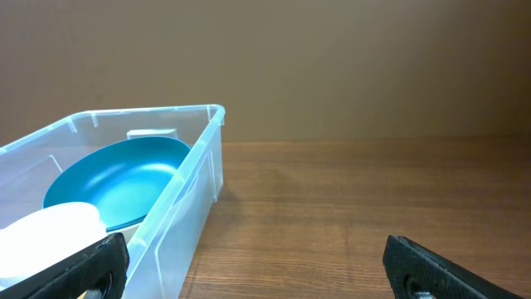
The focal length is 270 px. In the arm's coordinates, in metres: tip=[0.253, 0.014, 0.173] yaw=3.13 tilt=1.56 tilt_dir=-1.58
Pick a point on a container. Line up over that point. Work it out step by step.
Container: pixel (39, 156)
Where the gripper would land: below the picture
Error right in the picture: about -0.333 m
Error up in the picture: about 0.269 m
Picture right, in the arm's axes = (cos(yaw), sin(yaw)) = (cos(3.13), sin(3.13)) = (-1.000, 0.012)
Picture up, in the arm's axes = (-sin(yaw), cos(yaw)) = (-0.012, -1.000)
Move = error right * picture right + error up * picture up = -0.333 * (-1.000, 0.012) + 0.269 * (-0.012, -1.000) = (0.330, -0.273) m
Target = tip + move = (0.253, 0.014) + (0.330, -0.273) = (0.583, -0.259) m
Length of the move = sqrt(0.330^2 + (-0.273)^2) = 0.428 m
Already lined up (within 0.02 m)? 0.428 >= 0.02, so no
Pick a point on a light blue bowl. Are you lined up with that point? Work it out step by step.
Light blue bowl: pixel (117, 179)
Where the gripper would land: below the picture
Error right in the picture: about -0.251 m
Error up in the picture: about 0.299 m
Picture right, in the arm's axes = (cos(yaw), sin(yaw)) = (cos(3.13), sin(3.13)) = (-1.000, 0.012)
Picture up, in the arm's axes = (-sin(yaw), cos(yaw)) = (-0.012, -1.000)
Move = error right * picture right + error up * picture up = -0.251 * (-1.000, 0.012) + 0.299 * (-0.012, -1.000) = (0.247, -0.302) m
Target = tip + move = (0.253, 0.014) + (0.247, -0.302) = (0.500, -0.288) m
Length of the move = sqrt(0.247^2 + (-0.302)^2) = 0.390 m
Lined up (within 0.02 m)? 0.390 >= 0.02, so no
